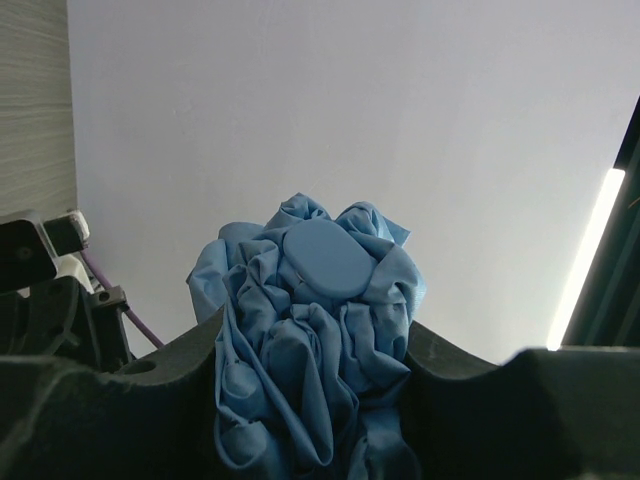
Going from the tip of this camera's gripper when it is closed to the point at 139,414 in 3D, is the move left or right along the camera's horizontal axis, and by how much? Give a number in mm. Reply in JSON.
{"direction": "left", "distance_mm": 19}

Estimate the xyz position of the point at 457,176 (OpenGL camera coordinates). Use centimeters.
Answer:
(24.0, 11.6, -69.0)

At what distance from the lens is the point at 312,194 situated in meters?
0.674

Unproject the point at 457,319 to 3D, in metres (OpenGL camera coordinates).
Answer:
(0.276, -0.157, -0.792)

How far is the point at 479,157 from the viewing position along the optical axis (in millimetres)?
682

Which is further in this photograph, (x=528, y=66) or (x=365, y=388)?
(x=528, y=66)

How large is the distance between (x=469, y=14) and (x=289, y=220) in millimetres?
664

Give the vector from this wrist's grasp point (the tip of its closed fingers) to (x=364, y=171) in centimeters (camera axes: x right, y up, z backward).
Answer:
(7.7, 13.8, -52.1)

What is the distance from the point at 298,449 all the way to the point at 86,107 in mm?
655

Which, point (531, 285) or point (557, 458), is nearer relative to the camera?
point (557, 458)

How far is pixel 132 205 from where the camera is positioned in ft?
2.110

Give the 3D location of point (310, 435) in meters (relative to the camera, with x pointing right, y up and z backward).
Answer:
(-0.002, -0.034, -0.069)

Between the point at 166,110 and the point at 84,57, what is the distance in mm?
128

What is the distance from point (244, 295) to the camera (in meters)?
0.084

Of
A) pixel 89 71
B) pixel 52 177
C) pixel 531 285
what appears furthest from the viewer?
pixel 531 285

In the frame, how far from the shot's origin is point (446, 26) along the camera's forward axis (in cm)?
60.7

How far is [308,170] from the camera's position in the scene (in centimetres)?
65.9

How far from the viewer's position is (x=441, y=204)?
2.310ft

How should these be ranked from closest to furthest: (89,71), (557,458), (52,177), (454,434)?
(557,458) < (454,434) < (52,177) < (89,71)

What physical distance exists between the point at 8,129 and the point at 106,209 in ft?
0.731

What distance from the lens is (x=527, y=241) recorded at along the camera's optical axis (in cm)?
74.7

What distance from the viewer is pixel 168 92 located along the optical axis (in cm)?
59.3

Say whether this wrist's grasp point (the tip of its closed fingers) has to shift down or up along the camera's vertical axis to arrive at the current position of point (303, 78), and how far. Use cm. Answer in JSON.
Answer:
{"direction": "up", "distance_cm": 27.3}

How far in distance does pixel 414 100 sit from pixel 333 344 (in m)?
0.637

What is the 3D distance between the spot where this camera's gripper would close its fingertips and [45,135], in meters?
0.517

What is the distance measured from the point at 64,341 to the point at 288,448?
6.43 inches

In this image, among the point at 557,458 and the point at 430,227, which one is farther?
the point at 430,227
